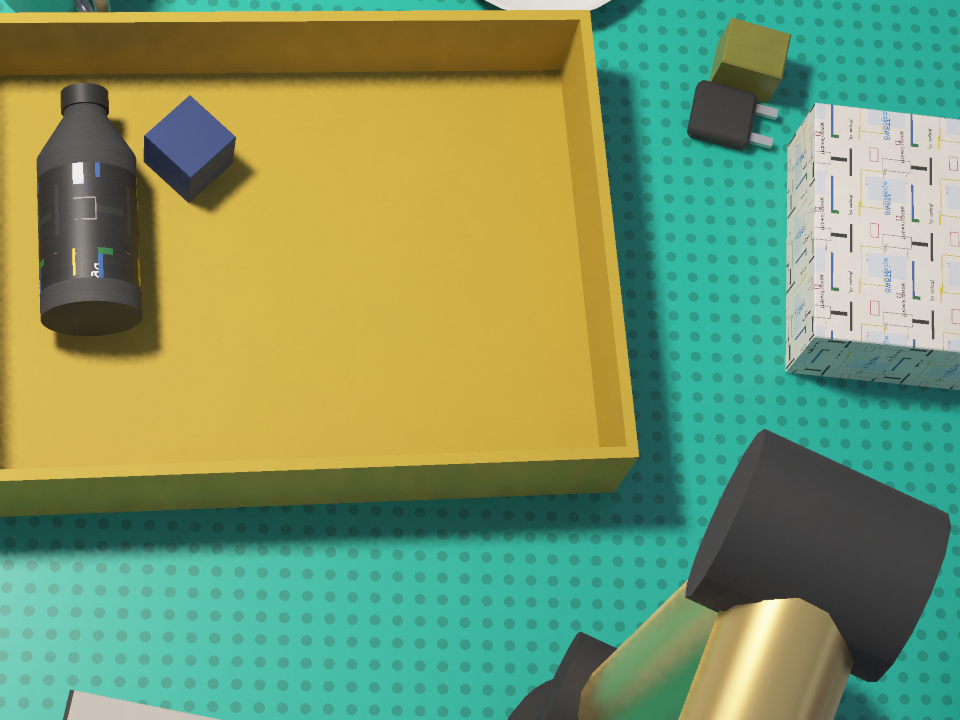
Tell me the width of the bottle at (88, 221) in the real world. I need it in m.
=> 0.06
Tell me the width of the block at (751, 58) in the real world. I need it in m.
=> 0.05
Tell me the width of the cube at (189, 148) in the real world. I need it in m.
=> 0.05
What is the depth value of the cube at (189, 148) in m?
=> 1.47
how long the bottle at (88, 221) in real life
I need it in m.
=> 0.16
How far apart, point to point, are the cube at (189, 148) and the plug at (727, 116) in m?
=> 0.36
